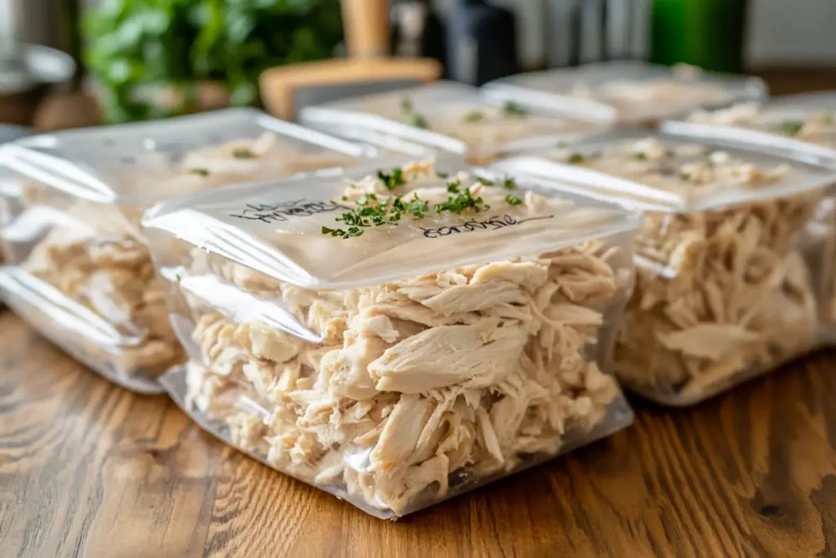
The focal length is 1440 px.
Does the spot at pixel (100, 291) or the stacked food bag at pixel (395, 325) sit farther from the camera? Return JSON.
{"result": "spot at pixel (100, 291)"}
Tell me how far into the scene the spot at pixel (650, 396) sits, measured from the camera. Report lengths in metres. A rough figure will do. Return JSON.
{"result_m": 0.65}
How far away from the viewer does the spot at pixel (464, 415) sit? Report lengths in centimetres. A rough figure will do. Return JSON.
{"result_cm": 55}
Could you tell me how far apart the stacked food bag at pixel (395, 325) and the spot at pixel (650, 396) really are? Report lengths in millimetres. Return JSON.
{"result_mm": 162}
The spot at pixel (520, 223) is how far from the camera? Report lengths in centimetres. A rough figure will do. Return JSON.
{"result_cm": 58}
